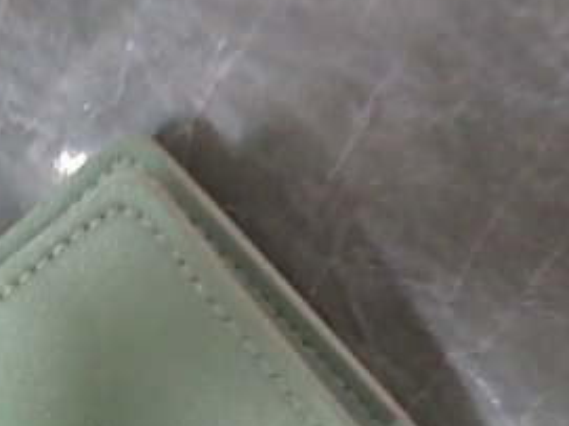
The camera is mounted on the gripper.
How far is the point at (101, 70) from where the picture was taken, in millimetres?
128 mm
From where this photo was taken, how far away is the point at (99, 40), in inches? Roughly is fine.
5 in
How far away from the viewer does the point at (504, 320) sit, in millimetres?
118 mm
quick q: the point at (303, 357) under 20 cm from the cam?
yep
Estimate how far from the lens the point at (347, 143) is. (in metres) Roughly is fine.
0.12 m
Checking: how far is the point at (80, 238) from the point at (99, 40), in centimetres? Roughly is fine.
3 cm
